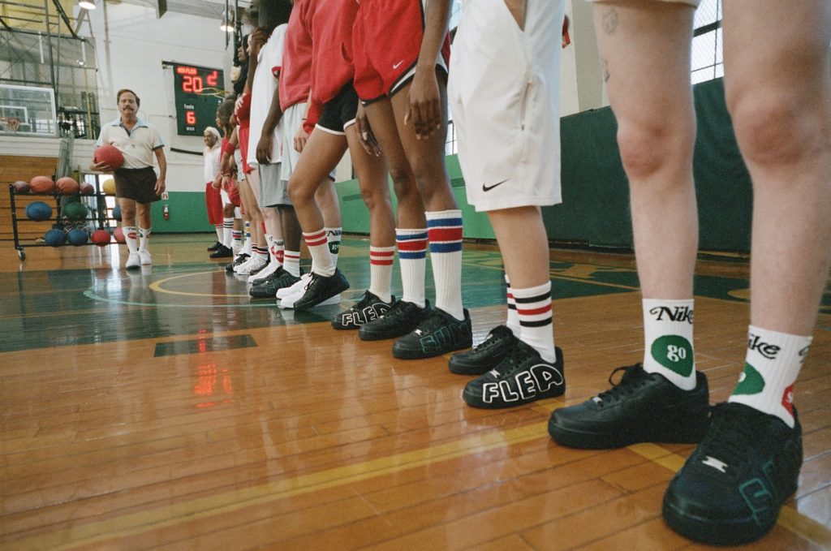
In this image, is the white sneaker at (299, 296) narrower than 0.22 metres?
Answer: yes
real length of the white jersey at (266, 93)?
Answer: 0.69 metres
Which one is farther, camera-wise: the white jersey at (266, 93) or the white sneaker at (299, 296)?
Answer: the white jersey
